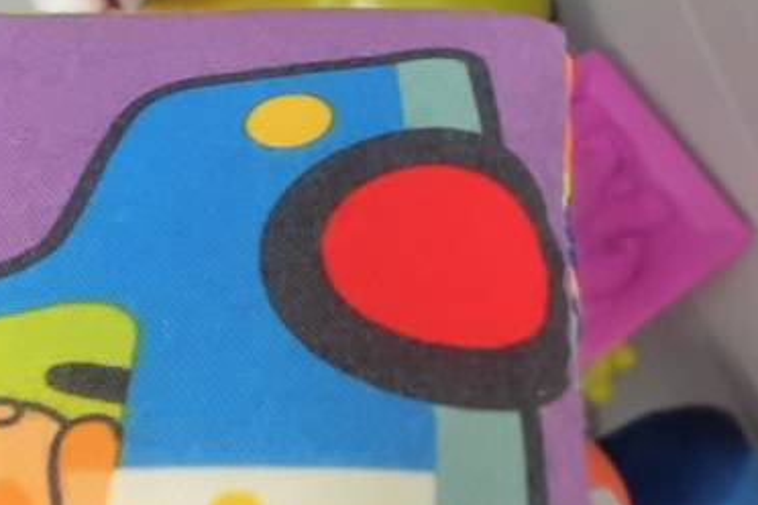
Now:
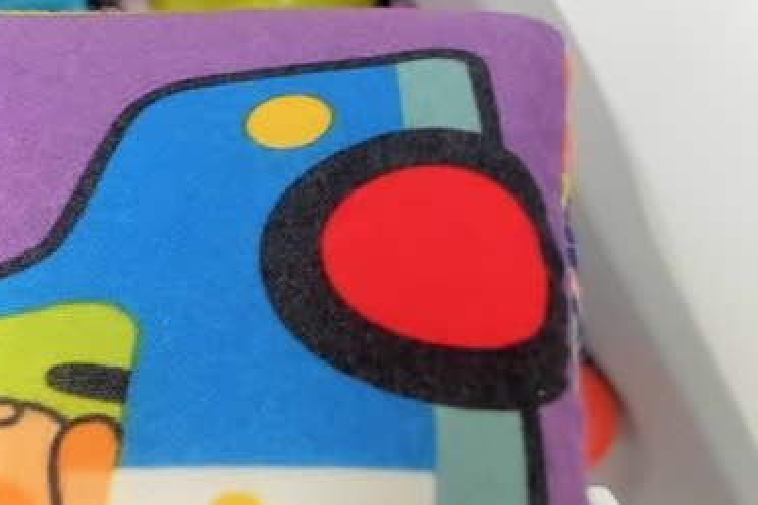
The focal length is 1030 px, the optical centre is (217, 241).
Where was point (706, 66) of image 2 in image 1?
out of view
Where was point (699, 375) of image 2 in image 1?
out of view
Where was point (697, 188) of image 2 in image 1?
out of view
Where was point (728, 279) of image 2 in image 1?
out of view
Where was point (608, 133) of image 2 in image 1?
out of view
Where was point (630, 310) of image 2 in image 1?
out of view
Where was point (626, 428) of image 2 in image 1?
out of view
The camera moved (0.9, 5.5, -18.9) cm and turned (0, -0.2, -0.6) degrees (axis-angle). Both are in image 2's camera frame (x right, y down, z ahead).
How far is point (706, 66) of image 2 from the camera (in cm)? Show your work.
In image 1: out of view, so can't triangulate
Estimated depth: about 39.1 cm
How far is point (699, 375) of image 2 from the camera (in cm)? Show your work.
In image 1: out of view, so can't triangulate
Estimated depth: about 41.2 cm
